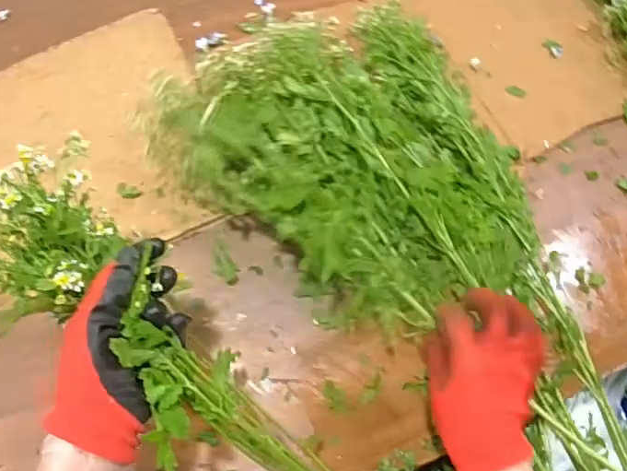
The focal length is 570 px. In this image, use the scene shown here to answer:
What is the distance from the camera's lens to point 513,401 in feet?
1.396

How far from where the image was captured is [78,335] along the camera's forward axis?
347 mm

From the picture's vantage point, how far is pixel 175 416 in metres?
0.370

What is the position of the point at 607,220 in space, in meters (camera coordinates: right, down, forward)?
(0.354, -0.025, 0.618)

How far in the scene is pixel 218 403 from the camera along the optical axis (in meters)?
0.398

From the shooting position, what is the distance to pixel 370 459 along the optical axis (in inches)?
20.10

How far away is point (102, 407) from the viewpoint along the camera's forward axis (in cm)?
32.5

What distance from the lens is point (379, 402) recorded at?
52.3 centimetres

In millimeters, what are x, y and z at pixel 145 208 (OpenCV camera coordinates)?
(-175, -30, 572)

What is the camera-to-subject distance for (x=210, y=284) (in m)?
0.554

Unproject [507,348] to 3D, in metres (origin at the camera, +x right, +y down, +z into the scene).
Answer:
(0.155, 0.088, 0.425)

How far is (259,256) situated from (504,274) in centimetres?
25.0

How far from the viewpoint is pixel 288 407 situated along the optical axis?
0.516m
